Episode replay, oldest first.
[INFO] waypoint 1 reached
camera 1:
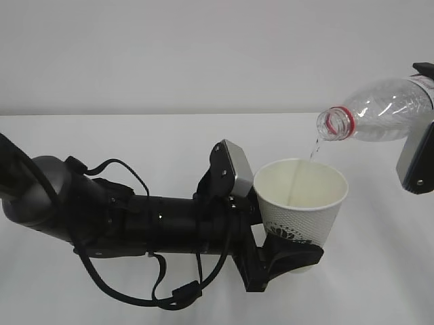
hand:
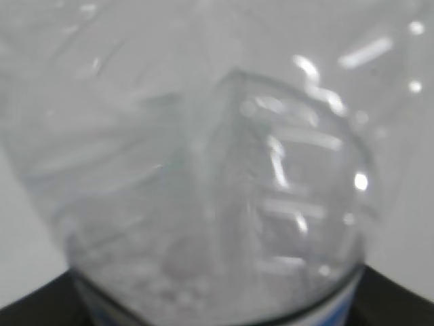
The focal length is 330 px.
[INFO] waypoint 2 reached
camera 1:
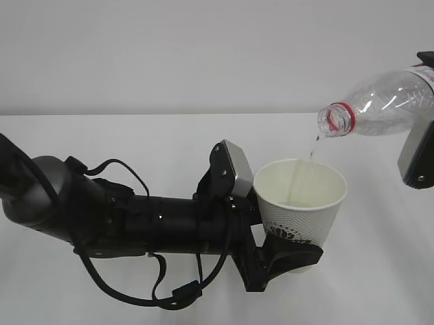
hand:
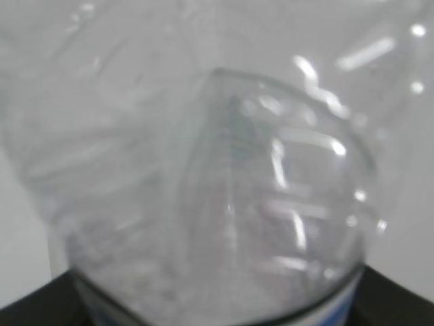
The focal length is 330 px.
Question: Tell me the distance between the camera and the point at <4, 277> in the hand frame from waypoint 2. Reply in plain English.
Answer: From where the picture was taken, the point at <4, 277> in the hand frame from waypoint 2 is about 355 mm away.

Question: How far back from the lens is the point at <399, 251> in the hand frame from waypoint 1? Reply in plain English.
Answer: From the look of it, the point at <399, 251> in the hand frame from waypoint 1 is 227 mm from the camera.

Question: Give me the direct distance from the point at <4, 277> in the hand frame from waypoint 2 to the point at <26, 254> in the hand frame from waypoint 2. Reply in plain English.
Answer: The real-world distance between the point at <4, 277> in the hand frame from waypoint 2 and the point at <26, 254> in the hand frame from waypoint 2 is approximately 35 mm.

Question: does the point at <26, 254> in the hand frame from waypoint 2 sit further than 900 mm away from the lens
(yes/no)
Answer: No

